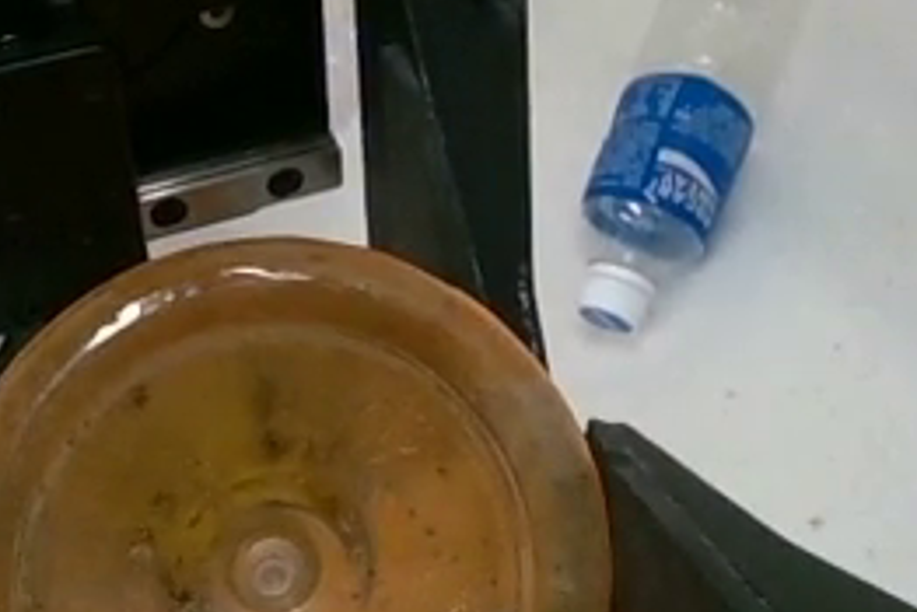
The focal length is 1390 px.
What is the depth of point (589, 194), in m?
0.631
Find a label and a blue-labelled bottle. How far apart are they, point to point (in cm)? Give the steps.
Label: at (677, 148), depth ≈ 61.2 cm
Blue-labelled bottle: at (729, 12), depth ≈ 70.5 cm
Gap across the image ≈ 9.4 cm
Depth gap = 70.5 − 61.2 = 9.3 cm
Total distance = √(gap across the image² + depth gap²) = √(9.4² + 9.3²) = 13.2 cm
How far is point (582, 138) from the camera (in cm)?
71.4
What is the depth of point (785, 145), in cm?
65.0
